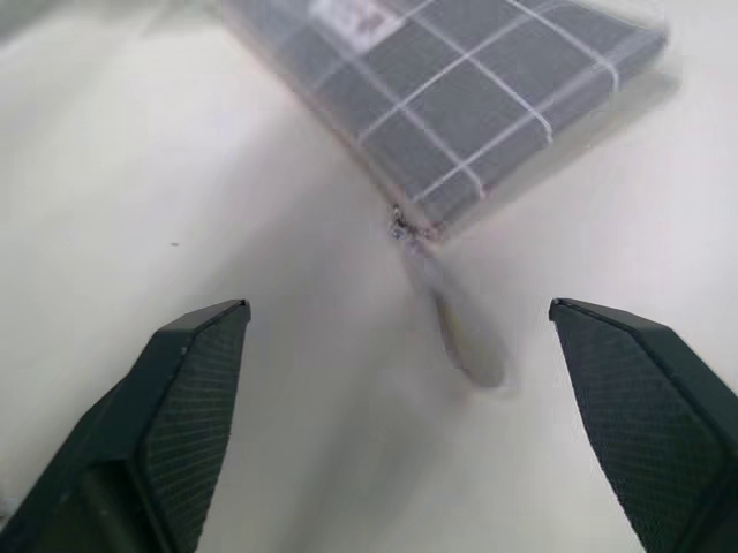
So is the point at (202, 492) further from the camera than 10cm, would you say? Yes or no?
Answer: no
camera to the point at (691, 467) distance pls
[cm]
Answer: approx. 6.1cm
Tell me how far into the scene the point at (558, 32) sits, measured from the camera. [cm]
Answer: approx. 18.8cm
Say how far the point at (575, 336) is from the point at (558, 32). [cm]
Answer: approx. 15.3cm
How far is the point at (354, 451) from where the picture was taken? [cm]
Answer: approx. 14.0cm
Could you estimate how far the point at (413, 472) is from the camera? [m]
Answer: approx. 0.134m
